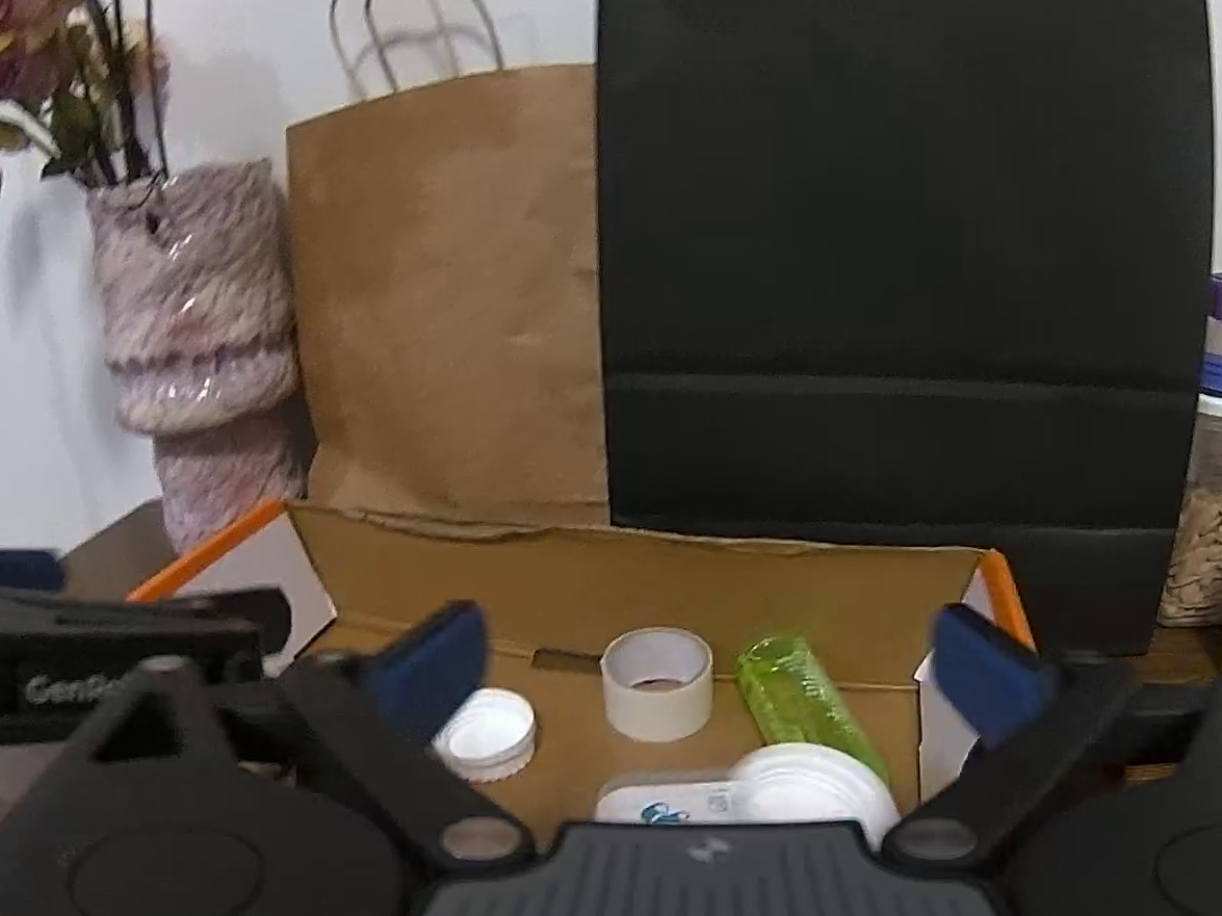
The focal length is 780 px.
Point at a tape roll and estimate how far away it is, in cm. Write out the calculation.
Position in the image: (655, 671)
Edge pixels: (603, 686), (711, 683)
Size in pixels = √((711 − 603)² + (686 − 683)²) = 108 px
Physical size ≈ 4.2 cm
Distance = focal length × physical size ÷ size in pixels = 780 × 4.2 ÷ 108 = 30.3 cm
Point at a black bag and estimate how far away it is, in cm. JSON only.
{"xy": [904, 146], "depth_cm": 27.8}
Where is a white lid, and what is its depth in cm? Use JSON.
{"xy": [788, 784], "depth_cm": 21.5}
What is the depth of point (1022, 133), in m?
0.266
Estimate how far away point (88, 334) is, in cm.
51.7
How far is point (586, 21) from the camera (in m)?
0.381
